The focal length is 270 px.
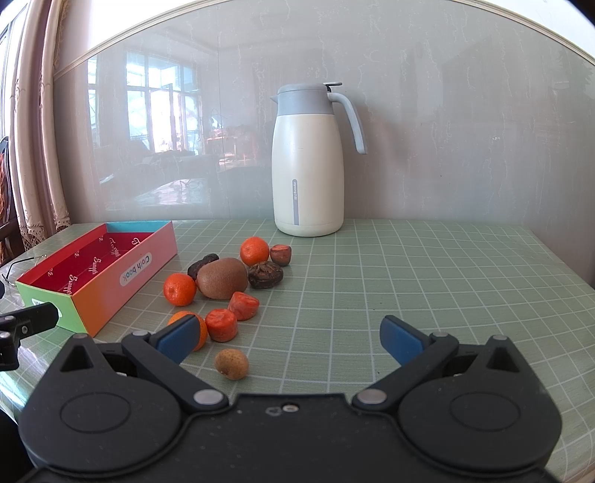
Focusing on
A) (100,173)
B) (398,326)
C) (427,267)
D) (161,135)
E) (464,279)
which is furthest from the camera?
(100,173)

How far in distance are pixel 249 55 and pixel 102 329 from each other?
55.2 cm

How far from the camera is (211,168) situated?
0.58m

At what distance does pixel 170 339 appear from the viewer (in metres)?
0.10

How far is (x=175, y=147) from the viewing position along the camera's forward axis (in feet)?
1.88

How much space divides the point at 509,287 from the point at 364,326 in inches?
8.60

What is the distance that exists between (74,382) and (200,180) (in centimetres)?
60.3

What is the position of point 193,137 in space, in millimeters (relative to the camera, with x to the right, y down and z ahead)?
(-221, -260, 558)

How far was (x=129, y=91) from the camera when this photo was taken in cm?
52.7

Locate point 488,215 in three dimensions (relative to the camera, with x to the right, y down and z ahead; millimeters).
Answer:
(438, -84, 502)

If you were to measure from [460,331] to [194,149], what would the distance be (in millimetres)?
600

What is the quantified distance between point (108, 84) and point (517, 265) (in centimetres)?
99.5

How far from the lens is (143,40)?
18.24 inches

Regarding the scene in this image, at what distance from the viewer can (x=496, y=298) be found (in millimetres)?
267

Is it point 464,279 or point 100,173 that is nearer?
point 464,279

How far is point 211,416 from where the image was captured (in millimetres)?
50

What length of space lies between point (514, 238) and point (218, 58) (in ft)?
2.34

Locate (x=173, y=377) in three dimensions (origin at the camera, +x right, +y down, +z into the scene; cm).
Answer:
(-3.1, 3.2, 6.2)

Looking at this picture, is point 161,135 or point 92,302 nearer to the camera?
point 92,302

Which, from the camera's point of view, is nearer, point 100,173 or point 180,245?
point 180,245

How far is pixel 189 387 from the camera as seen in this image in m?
0.06

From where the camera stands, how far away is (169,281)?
28.8 centimetres

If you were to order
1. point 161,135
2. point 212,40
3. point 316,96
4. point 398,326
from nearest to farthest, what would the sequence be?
point 398,326, point 316,96, point 212,40, point 161,135
